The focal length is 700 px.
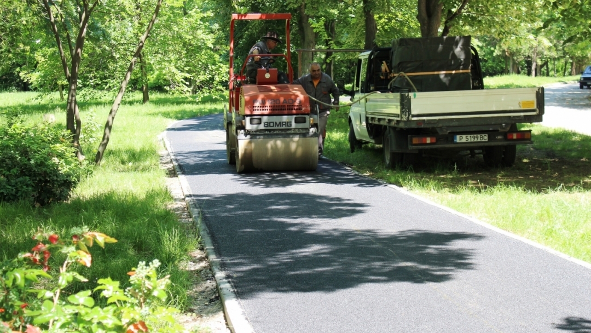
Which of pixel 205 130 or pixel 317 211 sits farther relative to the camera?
pixel 205 130

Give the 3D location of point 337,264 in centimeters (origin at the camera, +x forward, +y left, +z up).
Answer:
(675, -41, -95)

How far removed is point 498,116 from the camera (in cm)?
1248

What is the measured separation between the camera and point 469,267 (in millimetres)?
6598

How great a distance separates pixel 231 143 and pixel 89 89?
58.1 feet

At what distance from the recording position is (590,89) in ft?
161

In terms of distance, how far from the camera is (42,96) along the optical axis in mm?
33031

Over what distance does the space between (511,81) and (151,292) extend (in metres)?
58.2

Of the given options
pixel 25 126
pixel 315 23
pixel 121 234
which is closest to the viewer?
pixel 121 234

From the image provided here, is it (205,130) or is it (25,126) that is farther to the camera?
(205,130)

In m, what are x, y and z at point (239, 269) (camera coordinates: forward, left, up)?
(6.65, 0.53, -0.98)

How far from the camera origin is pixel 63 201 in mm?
10125

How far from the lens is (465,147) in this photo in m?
12.7

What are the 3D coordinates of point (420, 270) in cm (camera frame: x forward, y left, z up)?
(649, -116, -97)

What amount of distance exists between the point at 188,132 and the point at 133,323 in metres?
21.3

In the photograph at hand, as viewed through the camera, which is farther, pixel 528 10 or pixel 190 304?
pixel 528 10

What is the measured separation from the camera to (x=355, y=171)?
13.8 metres

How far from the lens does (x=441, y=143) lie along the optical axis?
12.6 meters

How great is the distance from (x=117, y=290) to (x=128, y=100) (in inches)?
1698

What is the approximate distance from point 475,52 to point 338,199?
267 inches

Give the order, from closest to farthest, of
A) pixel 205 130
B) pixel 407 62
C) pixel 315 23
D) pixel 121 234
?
pixel 121 234, pixel 407 62, pixel 205 130, pixel 315 23

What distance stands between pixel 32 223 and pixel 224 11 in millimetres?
27525

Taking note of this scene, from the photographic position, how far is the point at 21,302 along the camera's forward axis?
3119mm
